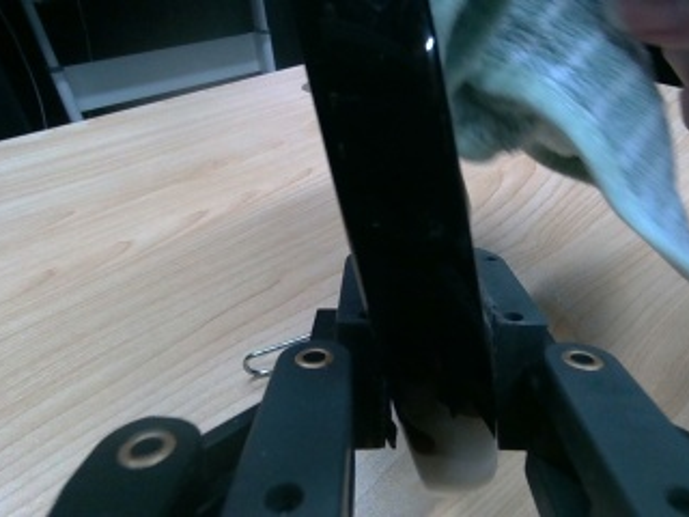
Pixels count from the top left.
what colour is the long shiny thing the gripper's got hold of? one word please black
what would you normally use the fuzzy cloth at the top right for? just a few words wiping or drying things
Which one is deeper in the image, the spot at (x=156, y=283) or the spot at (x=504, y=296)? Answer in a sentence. Out of the spot at (x=504, y=296) and the spot at (x=156, y=283), the one further from the camera is the spot at (x=156, y=283).
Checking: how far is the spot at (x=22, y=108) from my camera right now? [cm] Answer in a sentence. The distance from the camera to the spot at (x=22, y=108) is 138.7 cm.
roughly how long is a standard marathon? about 42 kilometres
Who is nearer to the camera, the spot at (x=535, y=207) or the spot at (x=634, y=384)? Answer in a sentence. Comparing the spot at (x=535, y=207) with the spot at (x=634, y=384), the nearer to the camera is the spot at (x=634, y=384).
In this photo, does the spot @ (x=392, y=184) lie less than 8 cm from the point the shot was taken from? yes
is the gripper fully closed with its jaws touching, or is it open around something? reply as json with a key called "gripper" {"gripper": "open around something"}
